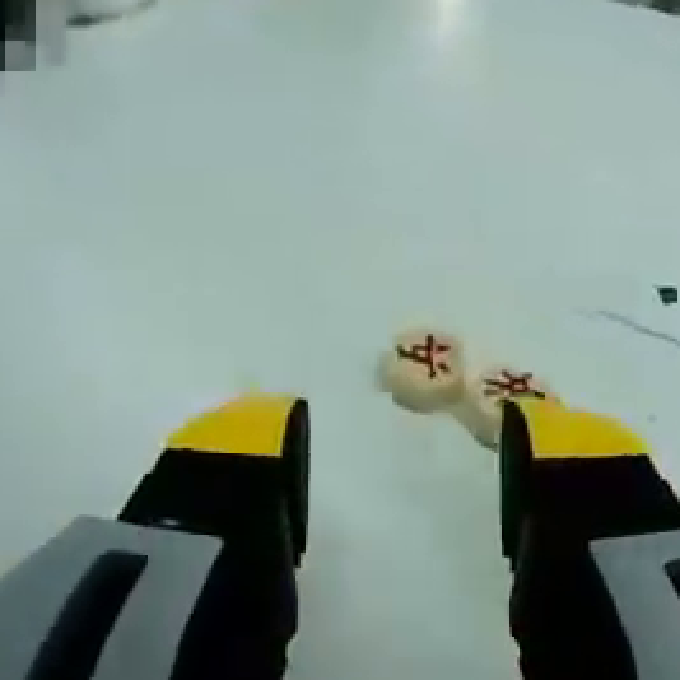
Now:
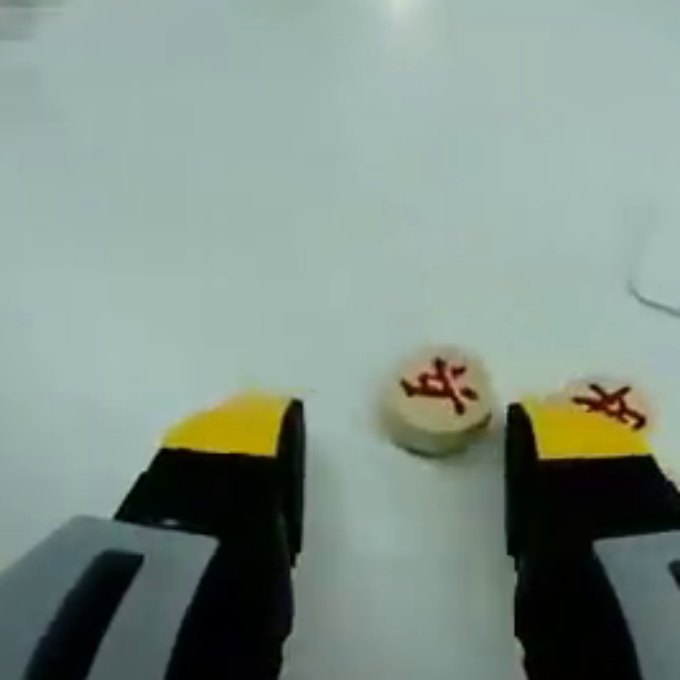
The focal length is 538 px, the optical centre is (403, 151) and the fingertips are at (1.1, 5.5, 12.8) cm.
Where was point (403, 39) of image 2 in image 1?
[437, 77]
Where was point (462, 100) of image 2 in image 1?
[474, 135]
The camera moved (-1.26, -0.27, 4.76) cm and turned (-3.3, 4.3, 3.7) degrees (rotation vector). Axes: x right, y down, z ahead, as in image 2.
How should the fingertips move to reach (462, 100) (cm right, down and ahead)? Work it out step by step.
In image 1: (474, 135)
Lens distortion: small
Corrected for the turn = (474, 135) rotated by (3.3, -4.3, -3.7) degrees = (431, 101)
Parallax in x = 431 - 462 = -31 px
Pixels from centre = 431 - 403 = 28 px
Depth = (focal length · move right - pixels from centre · move ahead) / parallax = (538 · (-1.26) - 28 · 4.76) / (-31) = (-677.88 - 133.28) / (-31) = -811.16 / (-31) = 26.2 cm
Right of the camera = (x - centre x) · depth / focal length = (462 - 403) · 26.2 / 538 = 2.9 cm
Down from the camera = (y - centre y) · depth / focal length = (100 - 151) · 26.2 / 538 = -2.5 cm
From the fingertips = (right, down, depth) - fingertips = (2.9, -2.5, 26.2) - (1.1, 5.5, 12.8) = (1.8, -8.0, 13.4) cm
Between the fingers? no
